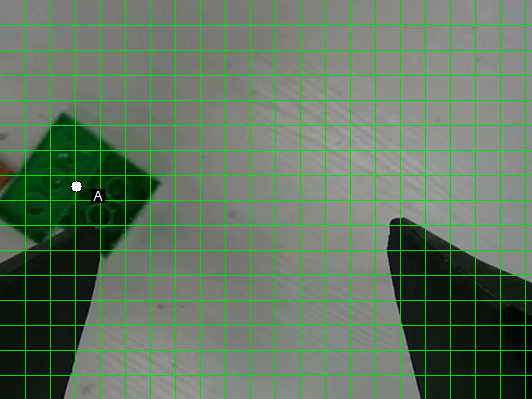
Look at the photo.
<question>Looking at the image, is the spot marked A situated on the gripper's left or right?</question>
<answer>left</answer>
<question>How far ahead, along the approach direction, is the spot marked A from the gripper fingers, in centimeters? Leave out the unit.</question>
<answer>7.8</answer>
